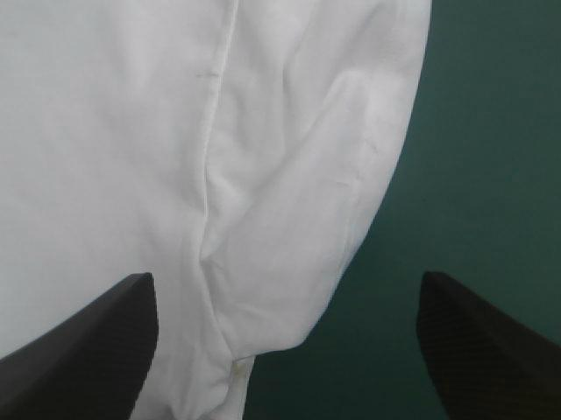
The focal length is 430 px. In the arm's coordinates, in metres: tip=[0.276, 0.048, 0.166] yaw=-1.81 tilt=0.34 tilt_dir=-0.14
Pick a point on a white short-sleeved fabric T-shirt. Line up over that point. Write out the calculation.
White short-sleeved fabric T-shirt: at (207, 144)
Spot straight below the gripper: (288, 250)
Offset right in the image: about -0.041 m
Offset up in the image: about 0.052 m
Image right, in the arm's axes = (cos(yaw), sin(yaw)) = (cos(-1.81), sin(-1.81)) = (-0.237, -0.972)
Image up, in the arm's axes = (-sin(yaw), cos(yaw)) = (0.972, -0.237)
Move = offset right * image right + offset up * image up = -0.041 * (-0.237, -0.972) + 0.052 * (0.972, -0.237) = (0.060, 0.028) m
Target = tip + move = (0.276, 0.048) + (0.060, 0.028) = (0.336, 0.076) m
Distance to move = sqrt(0.060^2 + 0.028^2) = 0.066 m
Lined up already (within 0.02 m)? 0.066 >= 0.02, so no
